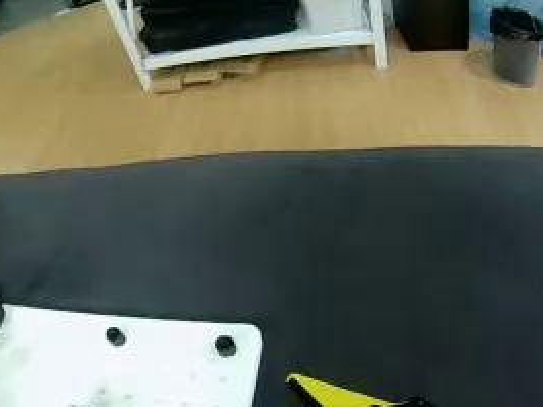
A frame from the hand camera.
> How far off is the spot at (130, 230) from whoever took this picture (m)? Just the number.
0.37
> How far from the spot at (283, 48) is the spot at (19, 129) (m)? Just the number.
1.48
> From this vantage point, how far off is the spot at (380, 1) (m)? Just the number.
1.67
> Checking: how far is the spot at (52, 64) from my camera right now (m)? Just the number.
2.60
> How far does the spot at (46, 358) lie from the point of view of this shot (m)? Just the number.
0.28
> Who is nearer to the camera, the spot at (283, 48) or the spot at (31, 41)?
spot at (283, 48)
